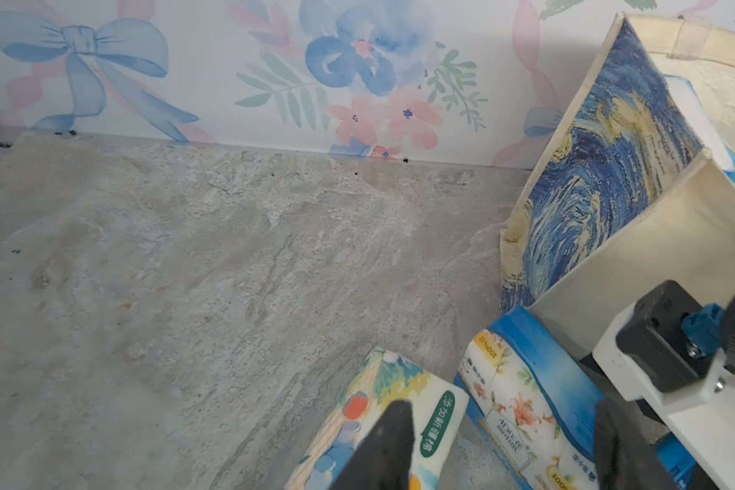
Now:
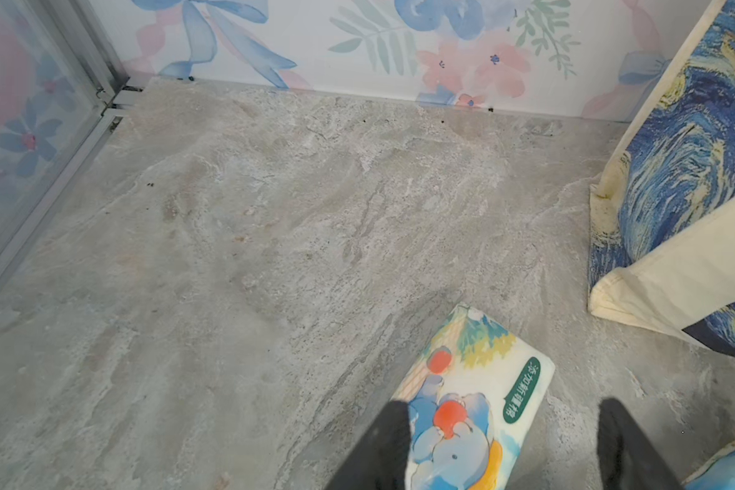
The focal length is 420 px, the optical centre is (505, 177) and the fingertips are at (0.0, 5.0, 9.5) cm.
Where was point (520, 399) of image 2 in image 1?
[436, 433]
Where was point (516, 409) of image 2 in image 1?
[433, 443]
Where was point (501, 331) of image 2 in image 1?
[416, 370]
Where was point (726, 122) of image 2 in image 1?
[601, 176]
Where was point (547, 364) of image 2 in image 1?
[462, 397]
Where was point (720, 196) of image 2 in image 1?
[599, 240]
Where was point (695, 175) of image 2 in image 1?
[580, 222]
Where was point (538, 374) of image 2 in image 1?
[453, 407]
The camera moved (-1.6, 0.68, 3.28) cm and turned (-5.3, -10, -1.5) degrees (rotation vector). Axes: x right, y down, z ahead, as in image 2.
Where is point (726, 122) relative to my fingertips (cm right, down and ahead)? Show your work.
In image 1: (601, 176)
Lens distortion: small
Without the rotation = (601, 176) rotated by (5.3, 10, 1.5) degrees = (683, 139)
Shift in x = 683 − 726 = -43 px
Pixels from centre = 683 − 505 = 178 px
Depth = (focal length × move right − pixels from centre × move ahead) / shift = (420 × (-1.6) − 178 × 3.28) / (-43) = (-672 − 583.84) / (-43) = -1255.84 / (-43) = 29.2 cm
Right of the camera ≈ 15.4 cm
Down from the camera ≈ -3.6 cm
Offset = (right, down, depth) − fingertips = (15.4, -3.6, 29.2) − (0.0, 5.0, 9.5) = (15.4, -8.6, 19.7) cm
Would the fingertips close on that exact spot? no
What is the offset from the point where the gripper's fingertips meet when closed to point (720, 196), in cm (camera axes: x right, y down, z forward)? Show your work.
In image 1: (599, 240)
Lens distortion: small
Without the rotation = (599, 240) rotated by (5.3, 10, 1.5) degrees = (677, 207)
Shift in x = 677 − 720 = -43 px
Pixels from centre = 677 − 505 = 172 px
Depth = (focal length × move right − pixels from centre × move ahead) / shift = (420 × (-1.6) − 172 × 3.28) / (-43) = (-672 − 564.16) / (-43) = -1236.16 / (-43) = 28.7 cm
Right of the camera = (x − centre x) × depth / focal length = (720 − 505) × 28.7 / 420 = 14.7 cm
Down from the camera = (y − centre y) × depth / focal length = (196 − 177) × 28.7 / 420 = 1.3 cm
Offset = (right, down, depth) − fingertips = (14.7, 1.3, 28.7) − (0.0, 5.0, 9.5) = (14.7, -3.7, 19.2) cm
Would the fingertips close on that exact spot? no
